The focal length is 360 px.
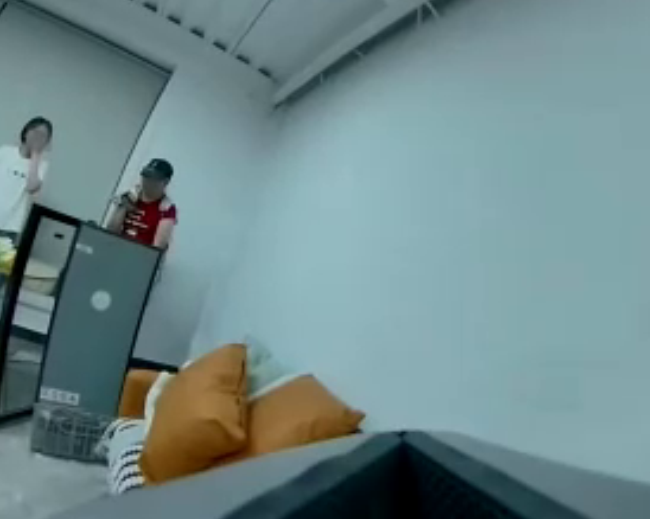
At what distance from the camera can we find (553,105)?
882mm

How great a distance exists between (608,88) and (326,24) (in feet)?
6.74

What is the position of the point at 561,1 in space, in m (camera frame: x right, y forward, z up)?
(0.832, 0.966, 0.980)

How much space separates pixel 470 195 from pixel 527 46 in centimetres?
63.3

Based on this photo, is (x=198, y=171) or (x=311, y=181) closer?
(x=311, y=181)

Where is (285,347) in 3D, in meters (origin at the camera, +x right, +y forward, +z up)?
(-0.185, 1.632, -0.402)

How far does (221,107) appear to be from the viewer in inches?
115.15

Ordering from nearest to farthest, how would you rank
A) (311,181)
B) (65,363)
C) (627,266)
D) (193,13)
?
(627,266)
(65,363)
(311,181)
(193,13)

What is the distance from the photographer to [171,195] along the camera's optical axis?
2724mm

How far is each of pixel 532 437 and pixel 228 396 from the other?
81.0 cm

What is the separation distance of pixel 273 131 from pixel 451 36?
1992 millimetres

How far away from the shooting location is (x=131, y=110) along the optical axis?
2.69 meters

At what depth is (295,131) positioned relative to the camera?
2.70m

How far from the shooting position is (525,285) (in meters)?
0.79

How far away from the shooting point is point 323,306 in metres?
1.49

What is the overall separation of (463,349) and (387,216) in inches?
25.33

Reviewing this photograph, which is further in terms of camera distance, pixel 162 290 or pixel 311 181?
pixel 162 290

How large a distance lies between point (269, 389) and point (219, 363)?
0.661 feet

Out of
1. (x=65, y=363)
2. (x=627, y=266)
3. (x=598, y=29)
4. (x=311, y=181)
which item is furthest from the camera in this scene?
(x=311, y=181)

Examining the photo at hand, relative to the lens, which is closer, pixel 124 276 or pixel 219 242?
pixel 124 276

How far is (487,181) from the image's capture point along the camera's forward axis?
3.307 ft

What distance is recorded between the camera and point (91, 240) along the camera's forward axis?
1.34 meters

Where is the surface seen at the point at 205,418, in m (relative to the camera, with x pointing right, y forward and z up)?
(-0.315, 0.874, -0.403)
